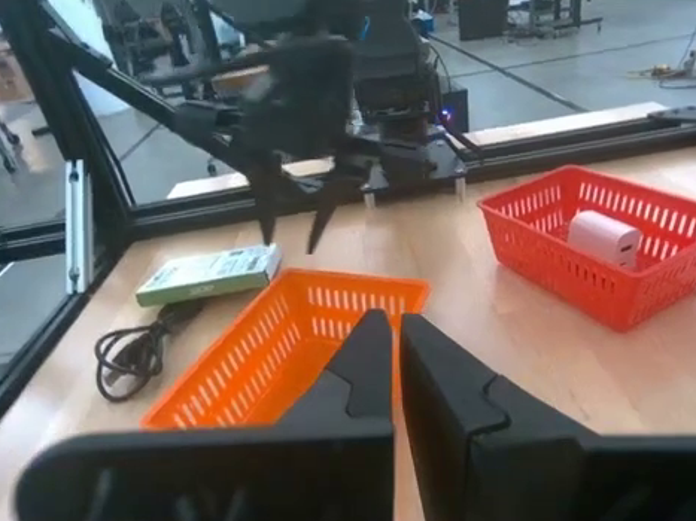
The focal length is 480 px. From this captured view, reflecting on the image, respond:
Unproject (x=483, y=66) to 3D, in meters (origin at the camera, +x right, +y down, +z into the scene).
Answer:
(1.320, -1.890, 4.653)

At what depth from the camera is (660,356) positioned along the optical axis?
0.30 m

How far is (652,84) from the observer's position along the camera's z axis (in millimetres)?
3397

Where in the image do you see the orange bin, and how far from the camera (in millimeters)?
(274, 350), 338 millimeters

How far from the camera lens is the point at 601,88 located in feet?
11.20

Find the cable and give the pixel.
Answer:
(127, 350)

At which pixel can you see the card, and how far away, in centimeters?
[206,273], 42.9 centimeters

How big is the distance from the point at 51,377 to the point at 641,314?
0.44 meters

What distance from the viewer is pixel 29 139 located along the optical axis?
403.5 cm

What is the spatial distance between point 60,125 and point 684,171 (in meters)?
0.68

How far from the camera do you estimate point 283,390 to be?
329 millimetres

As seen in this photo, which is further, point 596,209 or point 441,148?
point 441,148

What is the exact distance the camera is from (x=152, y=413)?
0.832 feet

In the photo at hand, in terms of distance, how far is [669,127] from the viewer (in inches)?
23.02

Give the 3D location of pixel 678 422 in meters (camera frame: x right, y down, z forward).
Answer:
(0.181, 0.089, 0.258)

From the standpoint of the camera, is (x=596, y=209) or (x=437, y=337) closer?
(x=437, y=337)

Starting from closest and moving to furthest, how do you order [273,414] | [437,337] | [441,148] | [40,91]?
[437,337] < [273,414] < [40,91] < [441,148]

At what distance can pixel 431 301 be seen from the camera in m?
0.39

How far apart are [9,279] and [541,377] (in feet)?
8.93

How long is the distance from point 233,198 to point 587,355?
1.457 feet
